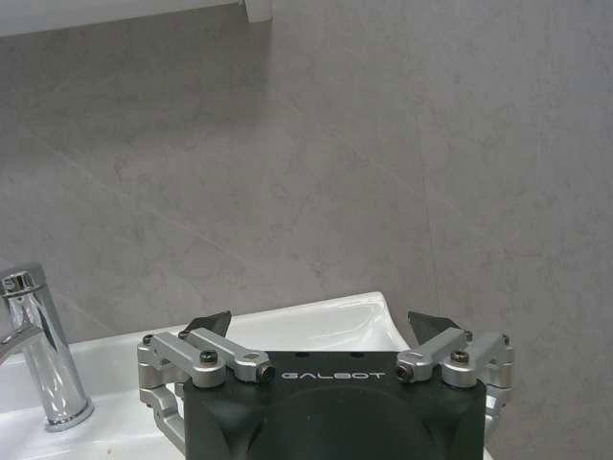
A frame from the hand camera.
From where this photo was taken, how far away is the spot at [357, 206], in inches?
Around 19.6in.
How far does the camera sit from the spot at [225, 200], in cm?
Around 48.7cm.
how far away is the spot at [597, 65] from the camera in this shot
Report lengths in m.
Around 0.486m.
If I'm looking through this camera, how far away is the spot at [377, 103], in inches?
Around 18.8in.
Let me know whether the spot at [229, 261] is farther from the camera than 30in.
No.
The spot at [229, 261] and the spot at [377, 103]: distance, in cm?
Around 28.2cm.
